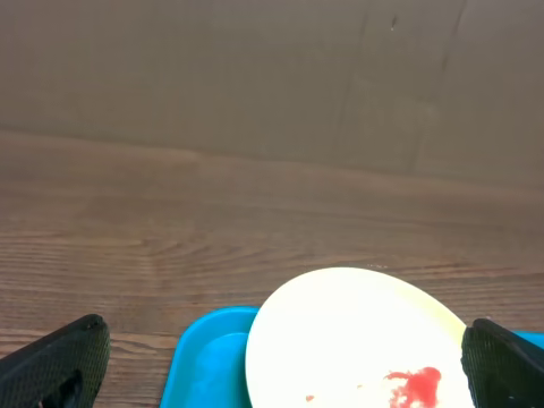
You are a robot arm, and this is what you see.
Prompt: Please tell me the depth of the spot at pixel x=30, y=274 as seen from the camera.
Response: Roughly 13.1 inches

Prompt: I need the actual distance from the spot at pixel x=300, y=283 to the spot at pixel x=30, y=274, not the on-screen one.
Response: Roughly 9.5 inches

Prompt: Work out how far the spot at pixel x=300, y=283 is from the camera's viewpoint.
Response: Roughly 11.8 inches

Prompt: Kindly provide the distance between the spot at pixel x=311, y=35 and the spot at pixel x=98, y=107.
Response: Roughly 13.6 inches

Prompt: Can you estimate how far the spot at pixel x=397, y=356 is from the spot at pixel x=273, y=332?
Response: Roughly 4.0 inches

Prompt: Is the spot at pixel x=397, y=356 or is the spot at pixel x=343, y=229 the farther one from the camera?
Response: The spot at pixel x=343, y=229

